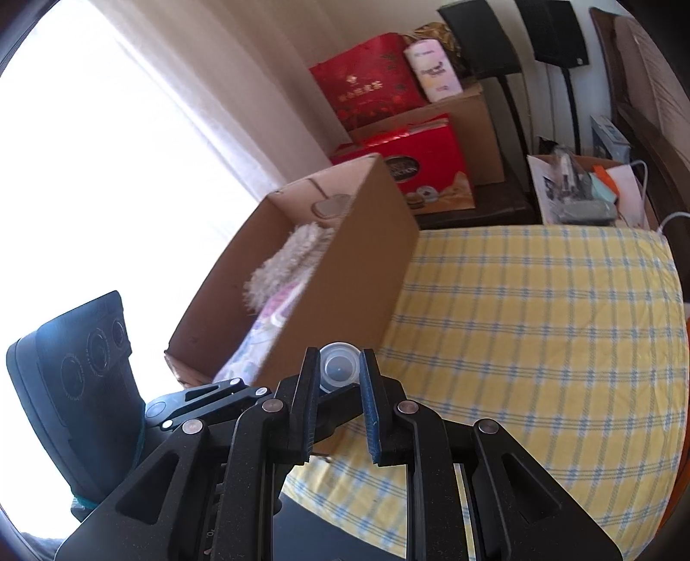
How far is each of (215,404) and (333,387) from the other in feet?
0.210

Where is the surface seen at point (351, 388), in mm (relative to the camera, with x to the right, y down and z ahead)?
(6, 48, 120)

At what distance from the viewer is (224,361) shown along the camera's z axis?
15.72 inches

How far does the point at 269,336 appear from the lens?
297mm

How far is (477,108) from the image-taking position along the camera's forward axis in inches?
17.39

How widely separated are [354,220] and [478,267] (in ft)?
0.543

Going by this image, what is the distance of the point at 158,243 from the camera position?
1.323ft

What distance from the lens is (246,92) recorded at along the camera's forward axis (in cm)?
35.5

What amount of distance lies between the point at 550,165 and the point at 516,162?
294 millimetres

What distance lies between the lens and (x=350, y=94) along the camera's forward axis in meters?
0.519

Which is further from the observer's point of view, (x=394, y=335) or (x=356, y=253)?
(x=394, y=335)

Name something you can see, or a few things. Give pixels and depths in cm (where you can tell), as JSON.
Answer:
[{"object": "small clear plastic cup", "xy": [340, 367]}, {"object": "open cardboard box", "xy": [345, 258], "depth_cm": 24.6}, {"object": "yellow checked tablecloth", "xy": [540, 323], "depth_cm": 21.1}]

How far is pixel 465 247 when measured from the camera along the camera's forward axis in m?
0.320

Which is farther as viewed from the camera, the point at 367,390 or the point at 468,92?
the point at 468,92

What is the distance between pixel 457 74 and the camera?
466 millimetres

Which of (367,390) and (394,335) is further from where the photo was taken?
(394,335)

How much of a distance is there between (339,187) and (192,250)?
0.303 m

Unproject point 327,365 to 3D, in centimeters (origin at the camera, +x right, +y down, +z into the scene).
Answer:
(-0.6, 4.0, 13.0)
